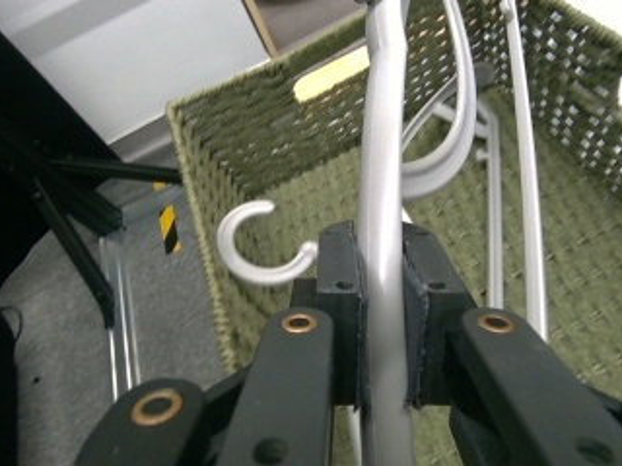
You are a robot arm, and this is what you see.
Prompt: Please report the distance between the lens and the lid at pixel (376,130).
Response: No lid in view

Prompt: Tell me the distance between the camera and the surface at (434,290).
Response: Approximately 3.1 inches

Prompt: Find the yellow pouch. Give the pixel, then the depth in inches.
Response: Can't see any yellow pouch

Prompt: Based on this photo, what's the distance between the surface at (70,166) and the surface at (568,41)?
Response: Approximately 46.9 inches

Prompt: Depth check: is the surface at (484,131) in front of the basket at pixel (619,224) from the camera's point of view? (yes/no)
Response: No

